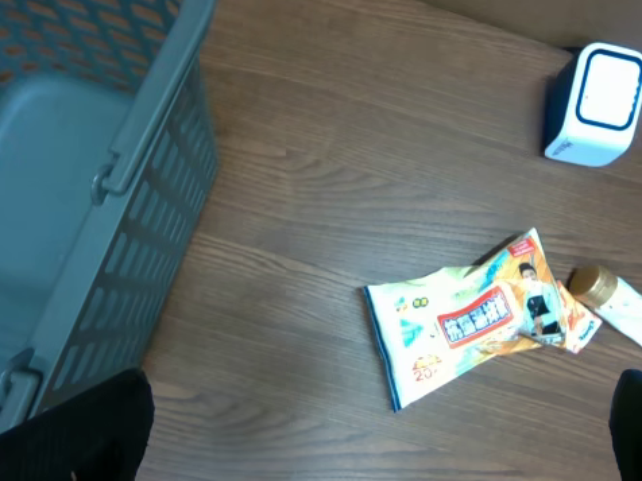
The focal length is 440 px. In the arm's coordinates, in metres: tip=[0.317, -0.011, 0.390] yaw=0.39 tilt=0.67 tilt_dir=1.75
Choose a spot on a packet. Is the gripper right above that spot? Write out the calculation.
Packet: pixel (457, 317)
Where the gripper would land: (310, 340)
Error right in the picture ≈ 0.155 m
Error up in the picture ≈ 0.027 m
Picture right, in the arm's axes = (cos(yaw), sin(yaw)) = (cos(0.39), sin(0.39)) = (0.925, 0.380)
Picture up, in the arm's axes = (-sin(yaw), cos(yaw)) = (-0.380, 0.925)
Move = error right × picture right + error up × picture up = 0.155 × (0.925, 0.380) + 0.027 × (-0.380, 0.925) = (0.133, 0.084) m
Target = tip + move = (0.317, -0.011) + (0.133, 0.084) = (0.450, 0.073) m
Length of the move = √(0.133² + 0.084²) = 0.157 m
Lined up (within 0.02 m)? 0.157 ≥ 0.02, so no
